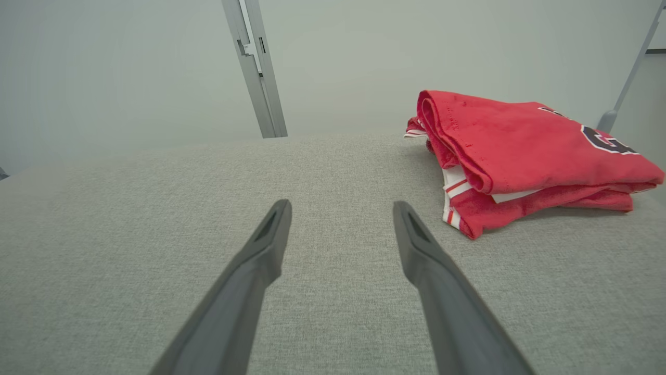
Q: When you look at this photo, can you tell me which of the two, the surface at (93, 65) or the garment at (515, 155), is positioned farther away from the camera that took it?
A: The surface at (93, 65)
